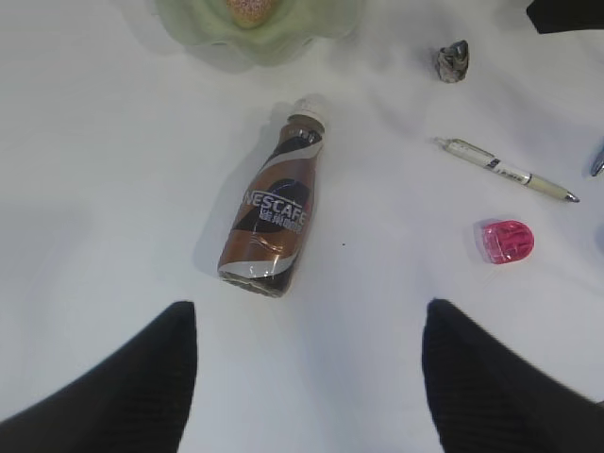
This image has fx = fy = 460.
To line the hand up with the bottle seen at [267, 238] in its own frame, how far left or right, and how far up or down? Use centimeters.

Left by 3.0 centimeters and down by 7.0 centimeters

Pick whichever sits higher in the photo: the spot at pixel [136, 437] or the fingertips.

The fingertips

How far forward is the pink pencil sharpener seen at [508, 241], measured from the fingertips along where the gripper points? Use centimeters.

28.0 centimeters

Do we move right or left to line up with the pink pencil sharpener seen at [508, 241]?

Right

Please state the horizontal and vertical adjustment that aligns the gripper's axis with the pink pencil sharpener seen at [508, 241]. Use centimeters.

Right by 17.9 centimeters and down by 10.3 centimeters

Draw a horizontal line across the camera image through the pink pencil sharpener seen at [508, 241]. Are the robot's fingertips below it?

Yes

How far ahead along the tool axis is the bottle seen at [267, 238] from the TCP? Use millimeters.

212 millimeters

